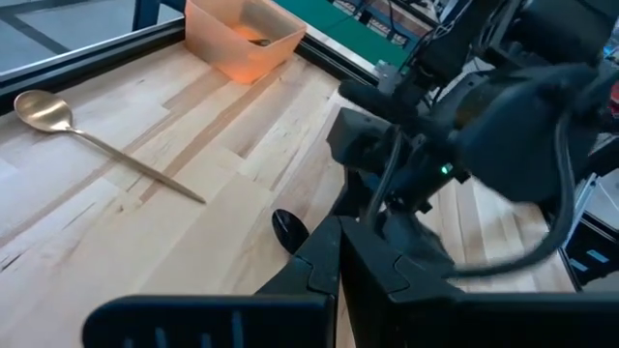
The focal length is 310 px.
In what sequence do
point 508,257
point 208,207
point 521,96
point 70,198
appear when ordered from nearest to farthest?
1. point 521,96
2. point 70,198
3. point 208,207
4. point 508,257

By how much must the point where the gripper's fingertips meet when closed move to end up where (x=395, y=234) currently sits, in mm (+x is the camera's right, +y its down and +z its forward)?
(49, 22, 111)

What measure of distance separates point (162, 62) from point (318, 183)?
0.259 metres

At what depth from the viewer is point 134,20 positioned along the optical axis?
1.592 feet

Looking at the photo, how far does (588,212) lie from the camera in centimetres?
68.6

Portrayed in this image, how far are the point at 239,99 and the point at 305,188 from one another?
0.163 metres

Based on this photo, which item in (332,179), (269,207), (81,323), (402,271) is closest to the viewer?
(402,271)

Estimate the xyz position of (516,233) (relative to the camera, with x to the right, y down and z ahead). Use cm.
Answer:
(35.3, 9.8, 53.4)

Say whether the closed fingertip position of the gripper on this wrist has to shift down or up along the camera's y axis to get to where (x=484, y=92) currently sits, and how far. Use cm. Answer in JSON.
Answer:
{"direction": "up", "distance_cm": 7.1}

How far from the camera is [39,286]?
20.1 centimetres

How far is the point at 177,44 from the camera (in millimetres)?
450

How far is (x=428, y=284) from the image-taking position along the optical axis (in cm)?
6.1

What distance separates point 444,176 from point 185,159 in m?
0.249

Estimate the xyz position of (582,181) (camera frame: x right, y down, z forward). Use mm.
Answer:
(516, 9, 589)

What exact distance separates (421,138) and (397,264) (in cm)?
20.2

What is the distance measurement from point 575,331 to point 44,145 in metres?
0.347

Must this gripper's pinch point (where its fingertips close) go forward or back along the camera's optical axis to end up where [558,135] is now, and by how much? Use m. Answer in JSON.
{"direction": "forward", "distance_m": 0.062}

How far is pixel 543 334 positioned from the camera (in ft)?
0.118

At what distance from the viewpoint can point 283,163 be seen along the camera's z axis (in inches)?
15.20

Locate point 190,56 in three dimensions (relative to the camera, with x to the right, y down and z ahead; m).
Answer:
(-0.173, -0.172, 0.445)

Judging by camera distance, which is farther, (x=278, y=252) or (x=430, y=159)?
(x=278, y=252)

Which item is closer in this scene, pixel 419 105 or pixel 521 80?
pixel 521 80

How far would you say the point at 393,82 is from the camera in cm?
65.3

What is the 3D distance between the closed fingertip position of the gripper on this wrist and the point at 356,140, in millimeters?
144

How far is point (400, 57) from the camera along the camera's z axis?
4.683 ft

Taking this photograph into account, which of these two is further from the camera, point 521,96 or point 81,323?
point 81,323
